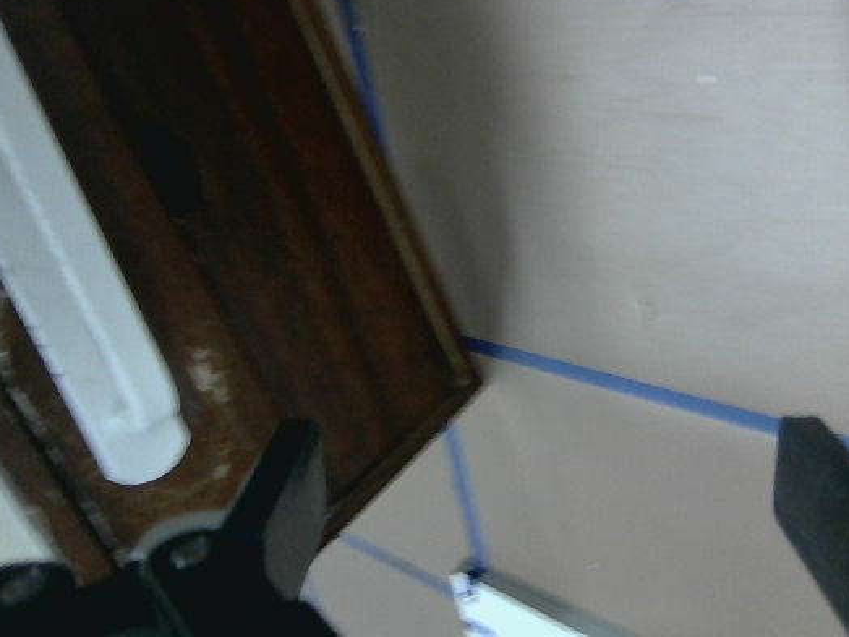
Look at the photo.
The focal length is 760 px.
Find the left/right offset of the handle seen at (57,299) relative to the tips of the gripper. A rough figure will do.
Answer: Left 15 cm
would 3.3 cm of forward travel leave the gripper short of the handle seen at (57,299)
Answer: Yes
